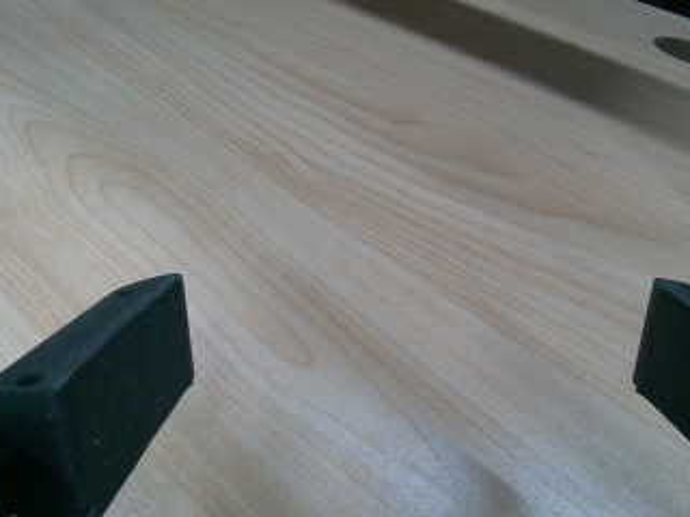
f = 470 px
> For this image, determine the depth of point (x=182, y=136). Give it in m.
0.189
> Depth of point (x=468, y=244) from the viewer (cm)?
16.3
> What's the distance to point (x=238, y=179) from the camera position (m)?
0.174
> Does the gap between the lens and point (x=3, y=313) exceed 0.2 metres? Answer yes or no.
no
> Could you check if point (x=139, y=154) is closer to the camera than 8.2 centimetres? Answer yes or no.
no
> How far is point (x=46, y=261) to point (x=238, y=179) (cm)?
6.6
